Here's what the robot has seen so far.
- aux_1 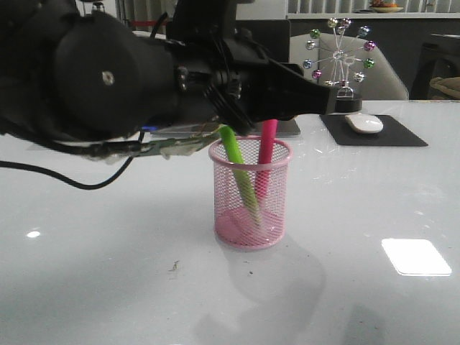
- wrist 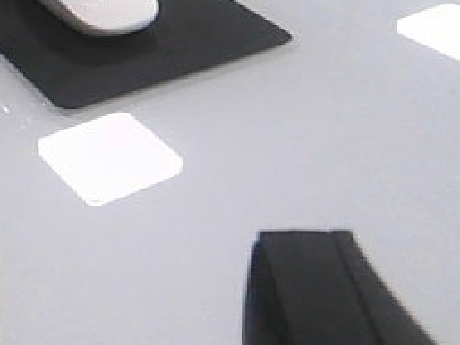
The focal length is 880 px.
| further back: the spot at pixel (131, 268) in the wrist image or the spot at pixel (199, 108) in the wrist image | The spot at pixel (199, 108) in the wrist image. |
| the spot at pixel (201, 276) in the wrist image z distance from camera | 37.2 cm. |
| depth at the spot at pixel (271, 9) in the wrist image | 57.6 cm. |
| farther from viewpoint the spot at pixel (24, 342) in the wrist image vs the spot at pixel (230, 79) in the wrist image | The spot at pixel (230, 79) in the wrist image. |
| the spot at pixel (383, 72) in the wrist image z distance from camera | 51.9 cm. |
